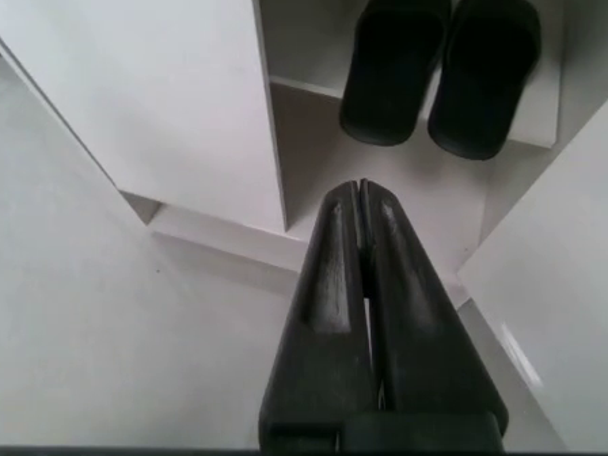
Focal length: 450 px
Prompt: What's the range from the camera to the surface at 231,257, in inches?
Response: around 28.7 inches

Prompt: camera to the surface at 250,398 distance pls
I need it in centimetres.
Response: around 64.7 centimetres

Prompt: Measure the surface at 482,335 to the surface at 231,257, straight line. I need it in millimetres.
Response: around 410 millimetres

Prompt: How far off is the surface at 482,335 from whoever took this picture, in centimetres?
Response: around 65.7 centimetres

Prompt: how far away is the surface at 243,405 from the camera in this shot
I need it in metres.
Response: around 0.650 metres

